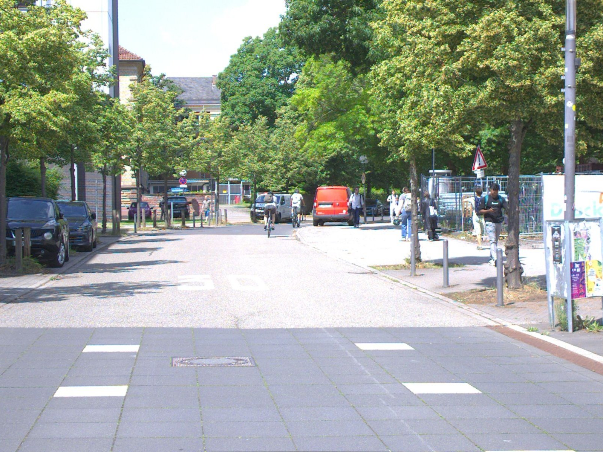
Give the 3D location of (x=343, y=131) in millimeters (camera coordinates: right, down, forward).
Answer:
(2186, -4921, 67819)

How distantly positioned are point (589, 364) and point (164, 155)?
157 feet

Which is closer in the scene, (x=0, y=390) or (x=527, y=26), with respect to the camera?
(x=0, y=390)

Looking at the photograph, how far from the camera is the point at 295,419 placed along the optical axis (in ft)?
29.7

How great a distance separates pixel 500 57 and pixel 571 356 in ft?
20.5

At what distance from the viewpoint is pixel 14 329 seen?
15.0 m

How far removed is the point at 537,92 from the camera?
59.5 ft

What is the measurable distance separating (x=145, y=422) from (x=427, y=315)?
865 cm

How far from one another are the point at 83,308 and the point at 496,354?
22.2ft

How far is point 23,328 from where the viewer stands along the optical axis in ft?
49.3

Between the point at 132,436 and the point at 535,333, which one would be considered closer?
the point at 132,436

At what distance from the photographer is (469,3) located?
60.3 ft

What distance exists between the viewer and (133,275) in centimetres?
2560

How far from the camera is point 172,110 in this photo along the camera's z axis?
64.1 meters

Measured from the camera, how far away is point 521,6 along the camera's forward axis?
58.3 ft

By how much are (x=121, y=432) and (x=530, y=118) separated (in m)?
10.8

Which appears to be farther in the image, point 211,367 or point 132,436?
point 211,367

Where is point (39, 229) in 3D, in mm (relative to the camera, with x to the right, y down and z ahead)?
(-5508, 76, 27169)

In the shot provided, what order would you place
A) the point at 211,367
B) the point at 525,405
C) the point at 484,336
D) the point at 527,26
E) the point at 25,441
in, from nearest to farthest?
1. the point at 25,441
2. the point at 525,405
3. the point at 211,367
4. the point at 484,336
5. the point at 527,26

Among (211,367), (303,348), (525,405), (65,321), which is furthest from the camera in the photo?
(65,321)

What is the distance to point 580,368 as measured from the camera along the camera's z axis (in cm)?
1202

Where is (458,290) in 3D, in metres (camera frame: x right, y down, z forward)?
(2.59, 1.06, 21.28)

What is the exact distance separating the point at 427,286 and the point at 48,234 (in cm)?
981
